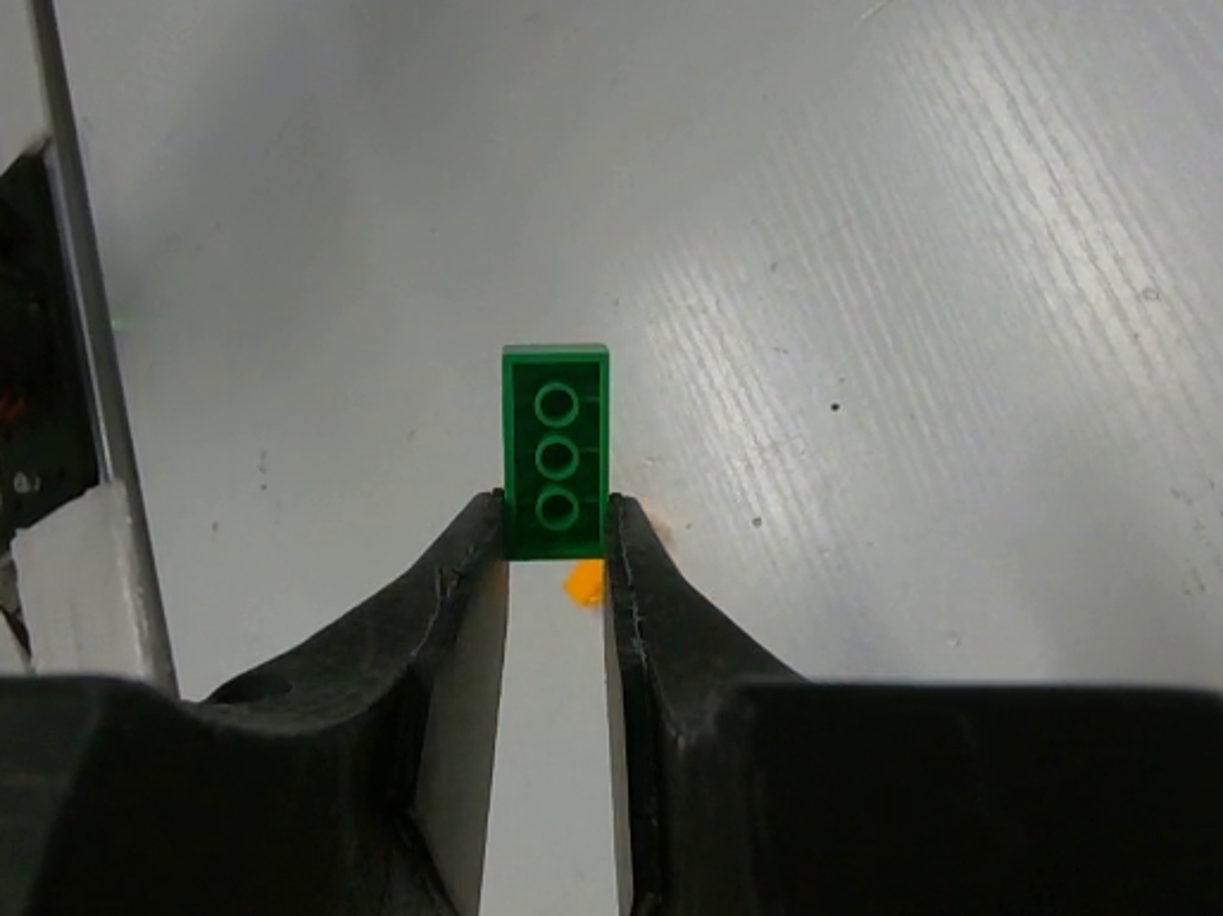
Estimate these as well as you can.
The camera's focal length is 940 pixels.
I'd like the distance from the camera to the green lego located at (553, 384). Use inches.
5.4 inches
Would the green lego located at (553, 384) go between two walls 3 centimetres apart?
yes
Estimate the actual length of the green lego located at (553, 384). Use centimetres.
3.1 centimetres
